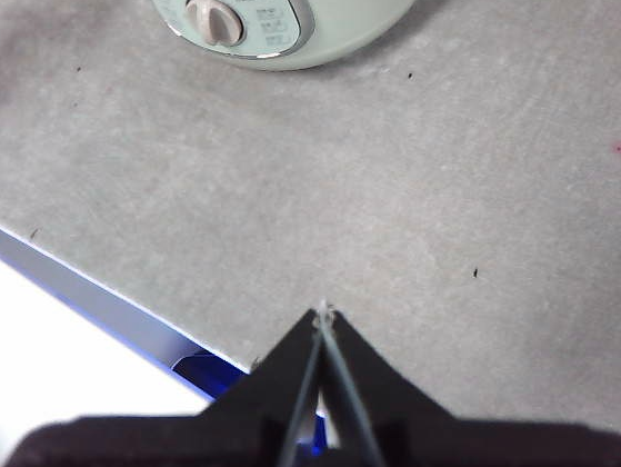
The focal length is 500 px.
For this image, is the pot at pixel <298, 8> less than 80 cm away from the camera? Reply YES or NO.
YES
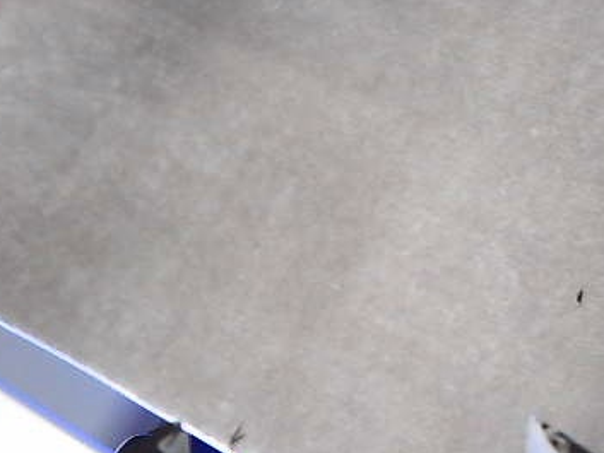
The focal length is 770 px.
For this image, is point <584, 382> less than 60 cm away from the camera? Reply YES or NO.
YES
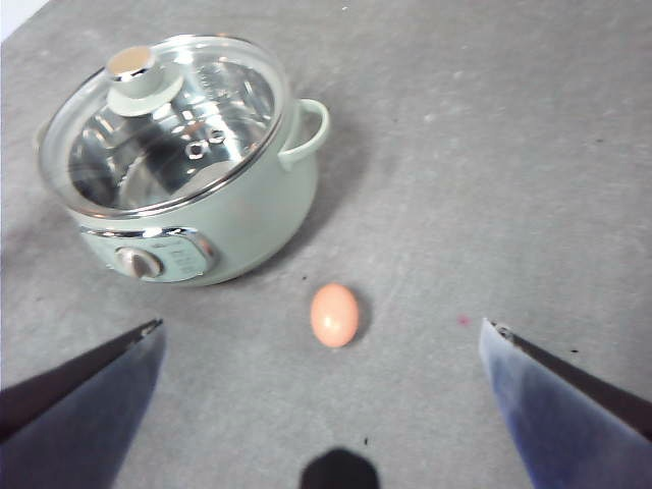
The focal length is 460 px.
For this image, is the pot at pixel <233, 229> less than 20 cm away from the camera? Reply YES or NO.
NO
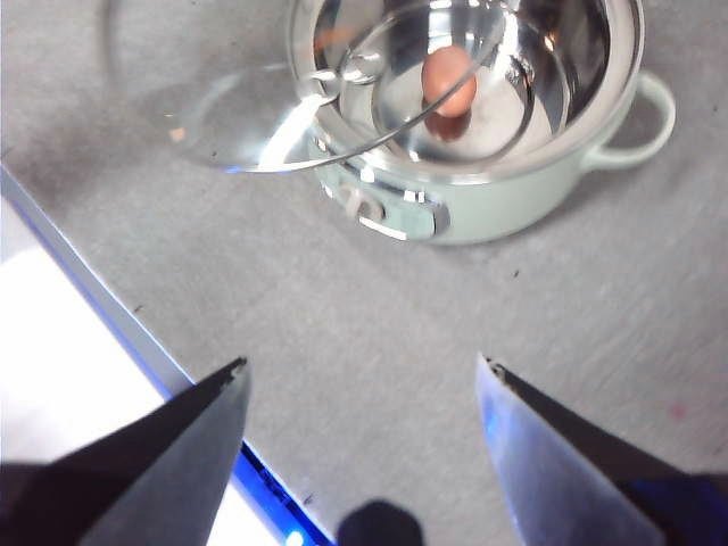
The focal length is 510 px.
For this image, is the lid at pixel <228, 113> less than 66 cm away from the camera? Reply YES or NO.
YES
